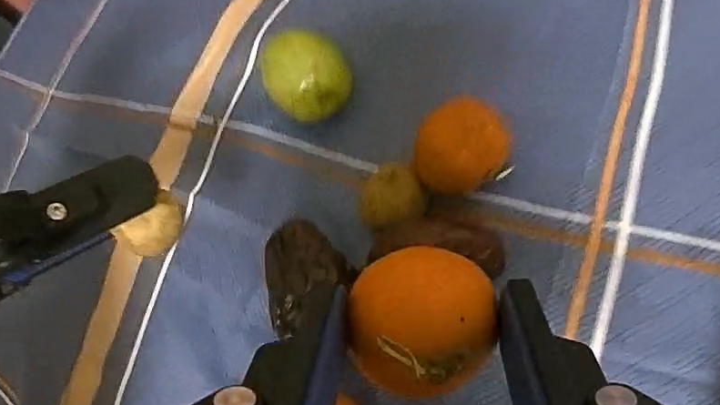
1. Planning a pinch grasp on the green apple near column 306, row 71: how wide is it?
3.7 centimeters
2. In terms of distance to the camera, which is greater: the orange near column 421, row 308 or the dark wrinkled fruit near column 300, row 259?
the dark wrinkled fruit
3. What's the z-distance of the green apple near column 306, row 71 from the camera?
23.2 centimeters
